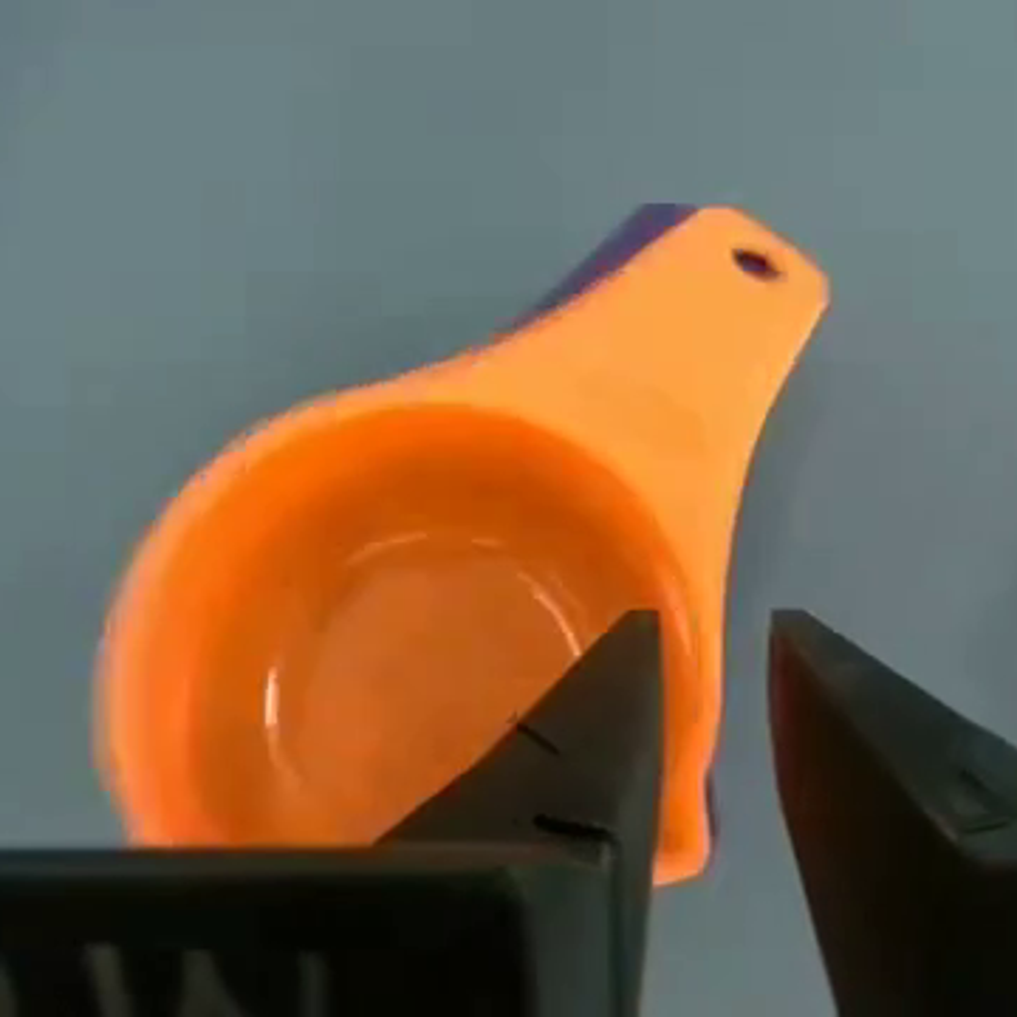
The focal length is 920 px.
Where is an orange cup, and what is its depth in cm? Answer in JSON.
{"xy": [416, 538], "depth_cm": 14.7}
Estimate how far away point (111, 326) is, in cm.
20.2
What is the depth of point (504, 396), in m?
0.132
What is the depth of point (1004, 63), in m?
0.234
